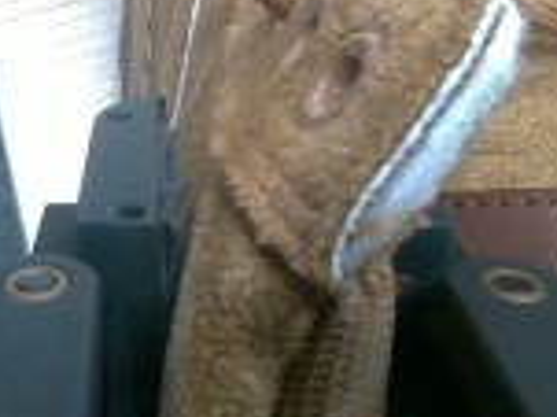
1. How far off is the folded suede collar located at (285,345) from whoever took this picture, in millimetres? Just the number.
73
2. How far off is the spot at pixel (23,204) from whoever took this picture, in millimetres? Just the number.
194
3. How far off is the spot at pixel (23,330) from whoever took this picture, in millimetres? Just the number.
67
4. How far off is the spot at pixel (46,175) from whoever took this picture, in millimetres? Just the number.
197
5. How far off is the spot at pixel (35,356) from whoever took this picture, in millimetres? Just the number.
64
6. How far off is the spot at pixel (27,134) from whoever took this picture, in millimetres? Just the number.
198
